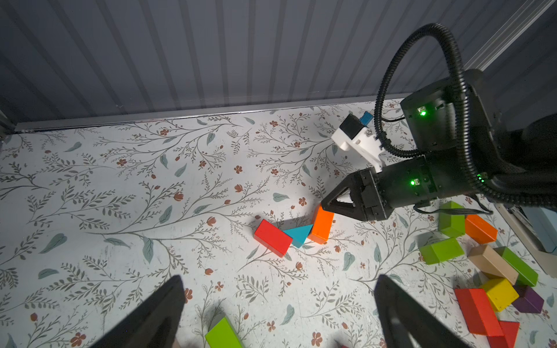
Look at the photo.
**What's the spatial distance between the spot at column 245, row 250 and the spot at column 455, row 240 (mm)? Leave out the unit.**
382

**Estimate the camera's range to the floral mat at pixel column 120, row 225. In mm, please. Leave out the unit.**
312

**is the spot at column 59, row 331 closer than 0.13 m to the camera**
No

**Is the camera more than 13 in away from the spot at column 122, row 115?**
Yes

